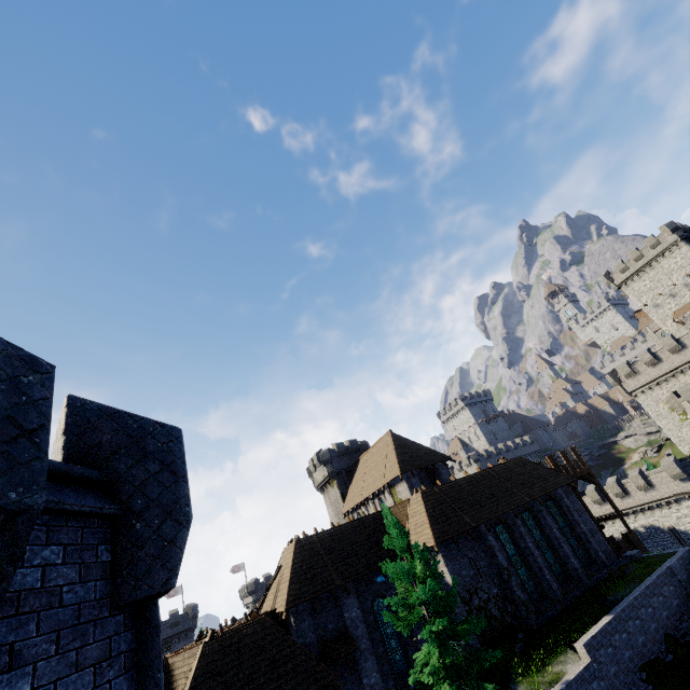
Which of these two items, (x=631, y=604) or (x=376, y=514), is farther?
(x=376, y=514)

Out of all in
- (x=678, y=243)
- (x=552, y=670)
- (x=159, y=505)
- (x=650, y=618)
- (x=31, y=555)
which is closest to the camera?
(x=31, y=555)

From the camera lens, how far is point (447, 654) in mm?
13383

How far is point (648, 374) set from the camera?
46156 millimetres

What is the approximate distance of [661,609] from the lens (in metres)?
19.3

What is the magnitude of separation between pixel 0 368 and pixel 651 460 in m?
89.8

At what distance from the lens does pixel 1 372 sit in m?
2.40

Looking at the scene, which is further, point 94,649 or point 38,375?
point 94,649

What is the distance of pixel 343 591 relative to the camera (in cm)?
2062

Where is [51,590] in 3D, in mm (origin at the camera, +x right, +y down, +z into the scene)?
(-2297, 1918, 2697)

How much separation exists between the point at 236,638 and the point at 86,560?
1829 centimetres

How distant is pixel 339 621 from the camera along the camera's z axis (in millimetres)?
19812

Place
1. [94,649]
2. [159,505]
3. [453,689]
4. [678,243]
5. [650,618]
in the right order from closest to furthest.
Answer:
[94,649] < [159,505] < [453,689] < [650,618] < [678,243]

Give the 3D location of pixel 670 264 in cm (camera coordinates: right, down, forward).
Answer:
(4905, -1212, 5206)

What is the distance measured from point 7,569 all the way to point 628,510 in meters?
58.2

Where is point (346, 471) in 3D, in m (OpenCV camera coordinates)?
(0.22, 17.49, 47.62)

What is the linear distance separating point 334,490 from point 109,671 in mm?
47239

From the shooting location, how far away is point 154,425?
14.4ft

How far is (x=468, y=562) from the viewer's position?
21.7 m

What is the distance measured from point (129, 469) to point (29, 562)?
1324 millimetres

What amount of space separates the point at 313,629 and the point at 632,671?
15.8 m

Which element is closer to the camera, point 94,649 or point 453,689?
point 94,649

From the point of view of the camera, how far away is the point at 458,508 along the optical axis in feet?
79.0
